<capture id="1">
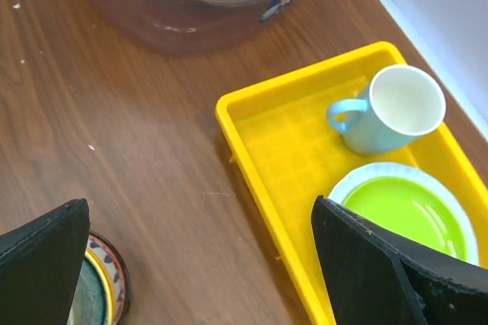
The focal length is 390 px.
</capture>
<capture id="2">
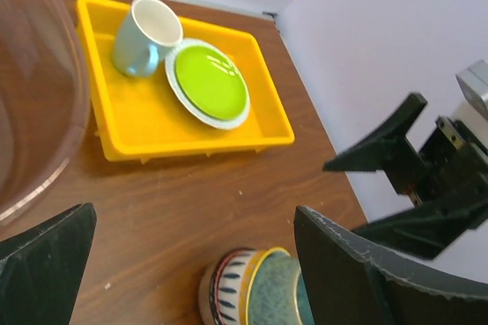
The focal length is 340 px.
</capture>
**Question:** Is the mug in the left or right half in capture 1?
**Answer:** right

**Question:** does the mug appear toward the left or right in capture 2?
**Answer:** left

